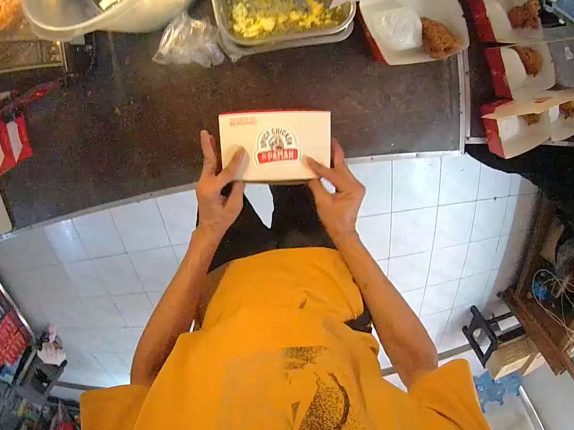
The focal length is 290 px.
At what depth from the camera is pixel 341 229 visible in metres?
0.465

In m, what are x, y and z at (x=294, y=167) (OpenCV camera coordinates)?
(0.013, -0.076, 0.467)

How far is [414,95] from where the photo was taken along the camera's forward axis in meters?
0.492

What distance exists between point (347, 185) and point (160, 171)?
350mm

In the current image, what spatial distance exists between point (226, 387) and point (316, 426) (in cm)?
10.0

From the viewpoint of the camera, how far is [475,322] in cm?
194.9

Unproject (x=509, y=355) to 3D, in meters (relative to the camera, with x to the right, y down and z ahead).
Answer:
(1.828, 1.082, 1.647)

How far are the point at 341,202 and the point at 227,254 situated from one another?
247 millimetres

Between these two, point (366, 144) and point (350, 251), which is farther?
point (366, 144)

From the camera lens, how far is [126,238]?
4.777ft

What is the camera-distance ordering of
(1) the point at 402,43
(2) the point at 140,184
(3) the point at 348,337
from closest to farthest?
1. (3) the point at 348,337
2. (1) the point at 402,43
3. (2) the point at 140,184

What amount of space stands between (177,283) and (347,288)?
269 mm

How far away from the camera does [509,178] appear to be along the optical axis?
4.915ft

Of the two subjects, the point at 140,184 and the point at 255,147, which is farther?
the point at 140,184

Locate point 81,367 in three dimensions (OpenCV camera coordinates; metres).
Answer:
(-1.838, 1.323, 1.867)

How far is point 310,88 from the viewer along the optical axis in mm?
485

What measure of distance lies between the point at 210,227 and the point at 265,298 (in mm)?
144

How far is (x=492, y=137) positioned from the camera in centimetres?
50.5

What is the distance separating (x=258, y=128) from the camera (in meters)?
0.448

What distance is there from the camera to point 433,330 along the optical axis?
202.9 centimetres

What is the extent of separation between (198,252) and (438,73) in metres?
0.558

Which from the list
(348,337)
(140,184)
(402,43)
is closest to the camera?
(348,337)

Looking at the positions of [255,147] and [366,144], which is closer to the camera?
[255,147]
